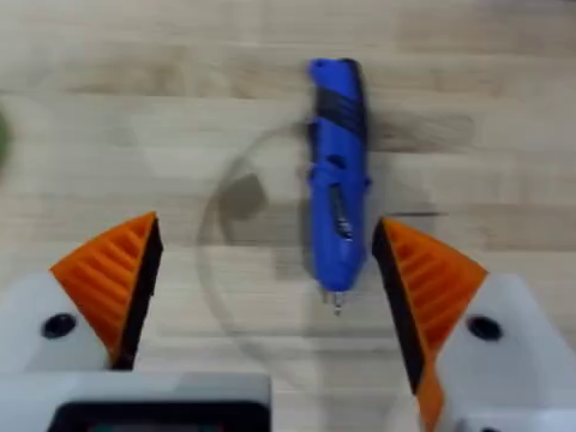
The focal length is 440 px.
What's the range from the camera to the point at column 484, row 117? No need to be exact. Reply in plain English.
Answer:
The camera depth at the point at column 484, row 117 is 16 inches.
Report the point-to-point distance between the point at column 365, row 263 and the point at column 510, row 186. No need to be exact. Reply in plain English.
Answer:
The distance of the point at column 365, row 263 from the point at column 510, row 186 is about 6 inches.
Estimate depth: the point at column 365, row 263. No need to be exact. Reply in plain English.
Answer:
The distance from the camera to the point at column 365, row 263 is 17 inches.
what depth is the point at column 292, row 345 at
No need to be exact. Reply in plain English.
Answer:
The point at column 292, row 345 sits 17 inches from the camera.
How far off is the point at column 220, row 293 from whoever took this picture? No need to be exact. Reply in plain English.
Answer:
The depth of the point at column 220, row 293 is 17 inches.
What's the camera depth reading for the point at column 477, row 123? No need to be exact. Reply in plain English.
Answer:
The camera sees the point at column 477, row 123 at a depth of 16 inches.
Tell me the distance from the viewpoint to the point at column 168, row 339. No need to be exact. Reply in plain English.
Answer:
Measured from the camera, the point at column 168, row 339 is 17 inches away.
